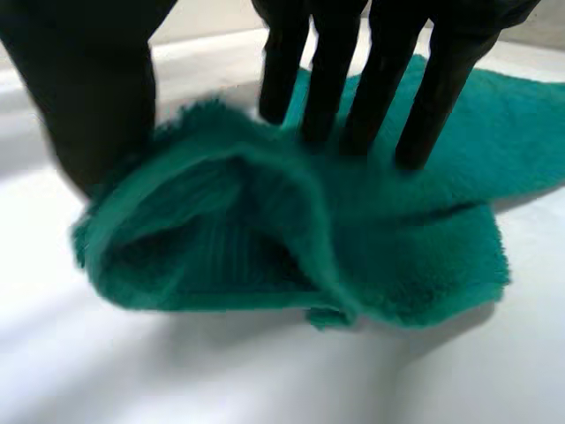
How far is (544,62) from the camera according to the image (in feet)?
1.85

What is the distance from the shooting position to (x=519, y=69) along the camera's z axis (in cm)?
53.1

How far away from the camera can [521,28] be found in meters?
0.66

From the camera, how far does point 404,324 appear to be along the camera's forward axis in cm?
19.0

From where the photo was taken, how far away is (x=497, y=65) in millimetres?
543
